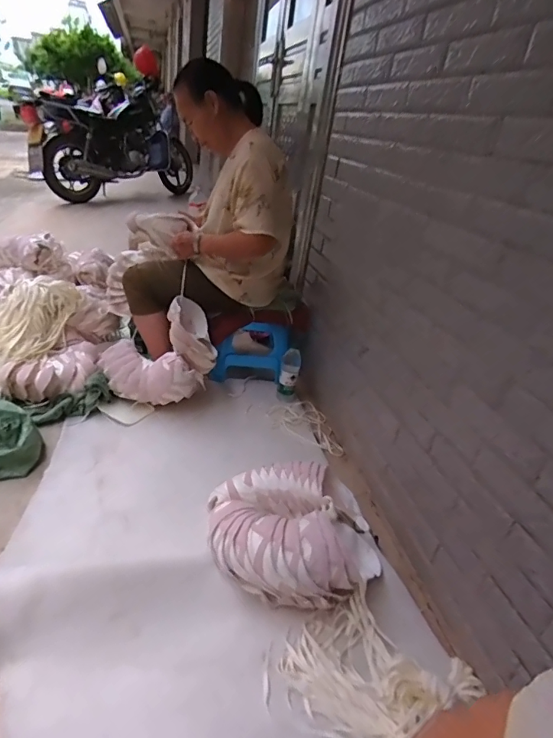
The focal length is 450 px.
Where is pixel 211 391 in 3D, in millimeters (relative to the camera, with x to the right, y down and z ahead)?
(-232, 81, 1603)

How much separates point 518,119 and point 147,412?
124.2cm

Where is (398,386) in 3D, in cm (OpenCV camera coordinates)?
(30.4, 4.3, 112.4)

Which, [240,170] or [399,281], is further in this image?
[240,170]

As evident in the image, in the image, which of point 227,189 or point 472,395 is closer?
point 472,395

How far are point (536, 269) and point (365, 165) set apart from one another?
83.1 cm

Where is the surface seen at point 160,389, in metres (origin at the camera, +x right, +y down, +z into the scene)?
(-0.360, 0.063, 1.398)

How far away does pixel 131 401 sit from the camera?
1.471 m

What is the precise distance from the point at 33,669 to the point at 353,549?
2.145 feet

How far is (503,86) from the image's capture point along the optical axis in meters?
0.809

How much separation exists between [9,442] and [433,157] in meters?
1.276

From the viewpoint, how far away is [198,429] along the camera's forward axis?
1.538 meters

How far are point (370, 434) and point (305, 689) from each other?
66.6 centimetres

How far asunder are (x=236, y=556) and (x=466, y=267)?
2.377 feet

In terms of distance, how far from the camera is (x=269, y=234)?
1393 millimetres

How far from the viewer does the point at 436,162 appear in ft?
3.388

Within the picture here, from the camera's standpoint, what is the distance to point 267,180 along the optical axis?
54.35 inches

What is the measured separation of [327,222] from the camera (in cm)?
165.2

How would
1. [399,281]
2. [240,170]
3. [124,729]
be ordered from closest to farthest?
[124,729], [399,281], [240,170]

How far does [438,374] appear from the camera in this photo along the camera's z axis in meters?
0.959

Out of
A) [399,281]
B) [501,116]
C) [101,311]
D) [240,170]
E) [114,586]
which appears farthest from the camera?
[101,311]

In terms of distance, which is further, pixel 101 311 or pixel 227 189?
pixel 101 311

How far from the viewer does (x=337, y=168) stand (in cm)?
158.5
